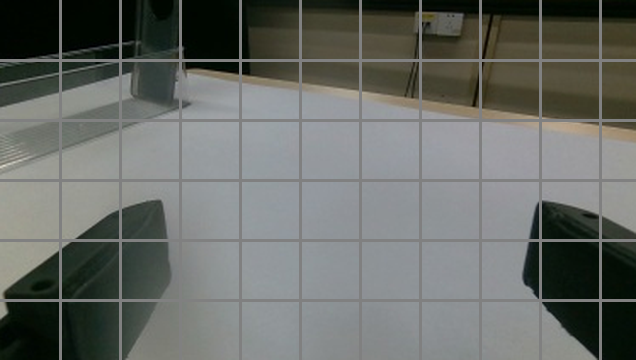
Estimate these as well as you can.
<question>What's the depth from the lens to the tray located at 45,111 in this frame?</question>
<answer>34.3 centimetres from the camera.</answer>
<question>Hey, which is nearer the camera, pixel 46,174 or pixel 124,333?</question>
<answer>Pixel 124,333 is the nearer one.</answer>
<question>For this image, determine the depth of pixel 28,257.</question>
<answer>Close to 22.8 centimetres.</answer>
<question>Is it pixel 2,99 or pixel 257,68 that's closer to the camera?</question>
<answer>Pretty sure it's pixel 2,99.</answer>
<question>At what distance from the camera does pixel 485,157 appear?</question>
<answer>33.6 centimetres or so.</answer>
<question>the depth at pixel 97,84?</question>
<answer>About 37.9 centimetres.</answer>
